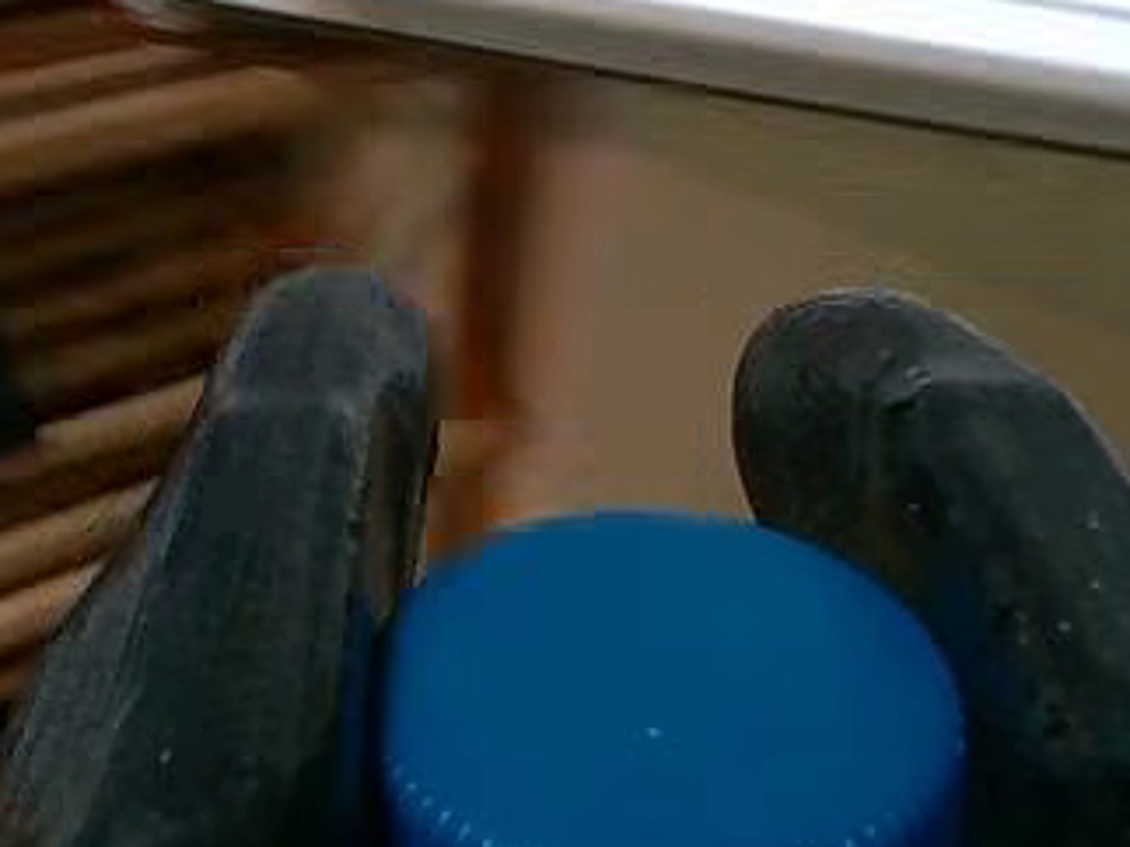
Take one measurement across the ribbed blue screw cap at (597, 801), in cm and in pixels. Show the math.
True span ≈ 2.5 cm
Edge pixels: (386, 801), (960, 801)
Span in pixels = 960 − 386 = 574 px
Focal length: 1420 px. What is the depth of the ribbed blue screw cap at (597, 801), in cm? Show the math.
Depth = focal length × true span / span in pixels = 1420 × 2.5 / 574 = 6.2 cm
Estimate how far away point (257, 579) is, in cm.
6.4
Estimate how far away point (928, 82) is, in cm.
30.4
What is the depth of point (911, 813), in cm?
6.1
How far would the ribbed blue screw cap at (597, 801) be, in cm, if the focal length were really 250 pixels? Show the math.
Depth = focal length × true span / span in pixels = 250 × 2.5 / 574 = 1.1 cm
